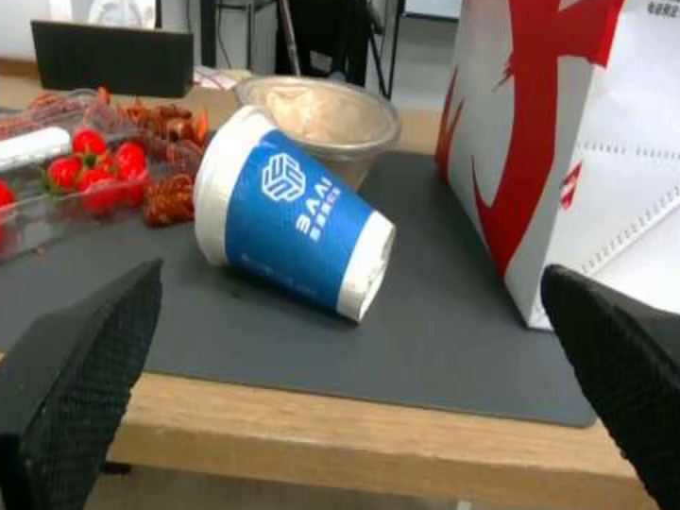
please estimate depth for point (71, 249)
Report lengths in inches. Number only. 13.5
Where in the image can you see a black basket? Not visible
Locate a blue paper cup with one point. (291, 212)
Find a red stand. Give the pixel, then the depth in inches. Not in view
